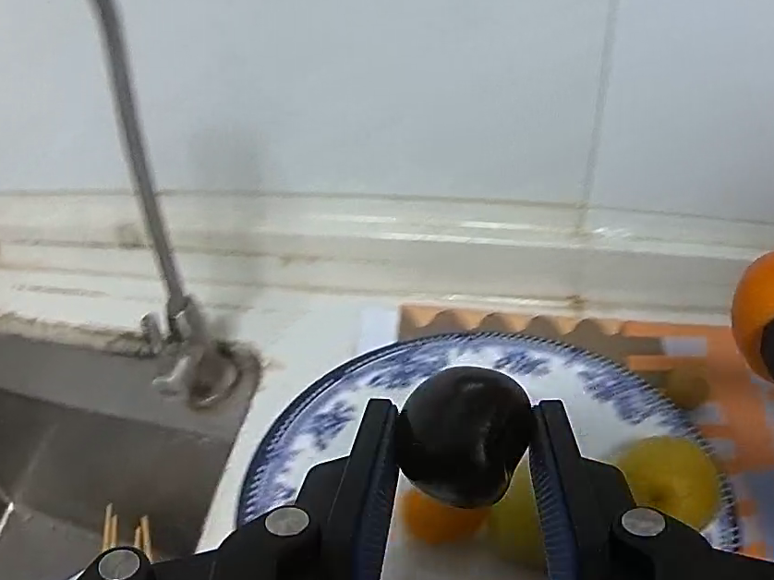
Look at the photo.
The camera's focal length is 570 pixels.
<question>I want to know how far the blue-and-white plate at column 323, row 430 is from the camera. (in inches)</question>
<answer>Its depth is about 10.0 inches.</answer>
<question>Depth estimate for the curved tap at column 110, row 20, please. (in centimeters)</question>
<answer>It's 17.8 centimeters away.</answer>
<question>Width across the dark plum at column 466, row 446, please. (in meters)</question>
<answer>The dark plum at column 466, row 446: about 0.026 meters.</answer>
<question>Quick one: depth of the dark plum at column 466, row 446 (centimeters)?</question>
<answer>Roughly 10.6 centimeters from the viewpoint.</answer>
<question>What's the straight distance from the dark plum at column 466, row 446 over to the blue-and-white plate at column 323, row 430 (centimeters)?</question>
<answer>Roughly 16.8 centimeters.</answer>
